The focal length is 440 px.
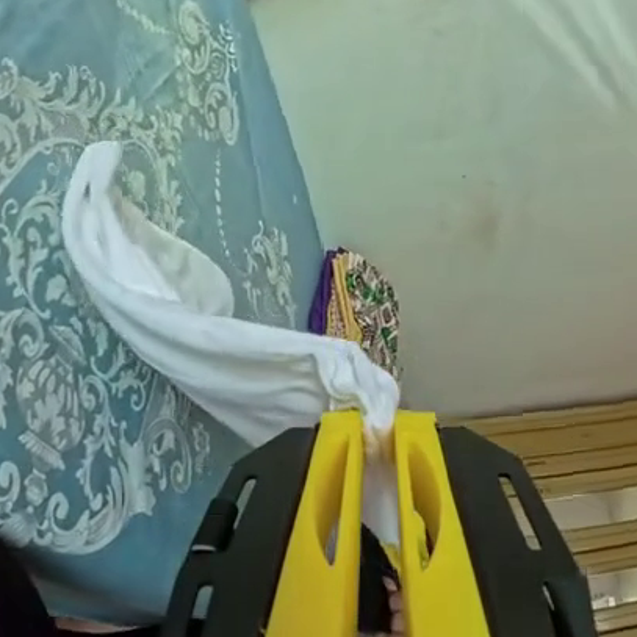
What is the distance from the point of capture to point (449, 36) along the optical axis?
2.610ft

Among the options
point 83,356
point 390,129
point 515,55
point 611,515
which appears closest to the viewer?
point 83,356

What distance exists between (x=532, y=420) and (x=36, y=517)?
1930mm

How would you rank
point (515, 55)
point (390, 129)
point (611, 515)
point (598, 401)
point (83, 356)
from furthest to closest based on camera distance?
point (598, 401) → point (611, 515) → point (390, 129) → point (515, 55) → point (83, 356)

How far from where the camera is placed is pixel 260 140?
30.48 inches

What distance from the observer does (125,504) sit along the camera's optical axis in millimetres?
301

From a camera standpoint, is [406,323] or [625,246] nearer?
[625,246]

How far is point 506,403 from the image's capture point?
178.7 cm

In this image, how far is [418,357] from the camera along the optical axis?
158.0 centimetres

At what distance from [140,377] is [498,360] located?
4.832 feet

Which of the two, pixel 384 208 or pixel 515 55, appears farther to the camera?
pixel 384 208

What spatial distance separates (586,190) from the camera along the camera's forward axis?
1.01 meters

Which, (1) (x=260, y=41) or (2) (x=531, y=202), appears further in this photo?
(2) (x=531, y=202)

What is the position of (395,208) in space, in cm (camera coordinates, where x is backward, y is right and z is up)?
(-112.3, 19.0, 28.6)

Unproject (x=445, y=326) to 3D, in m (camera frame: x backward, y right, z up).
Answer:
(-1.444, 0.423, -0.017)

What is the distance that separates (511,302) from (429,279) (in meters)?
0.30

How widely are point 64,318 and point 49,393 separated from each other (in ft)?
0.18

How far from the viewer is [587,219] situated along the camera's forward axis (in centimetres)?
107.5

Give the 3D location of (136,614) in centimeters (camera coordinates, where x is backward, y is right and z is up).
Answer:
(-31.1, -17.1, -24.6)

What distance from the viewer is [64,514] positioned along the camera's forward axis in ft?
0.79

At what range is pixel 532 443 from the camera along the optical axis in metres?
1.68

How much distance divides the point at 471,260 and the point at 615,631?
1488mm

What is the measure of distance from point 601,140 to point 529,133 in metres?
0.19
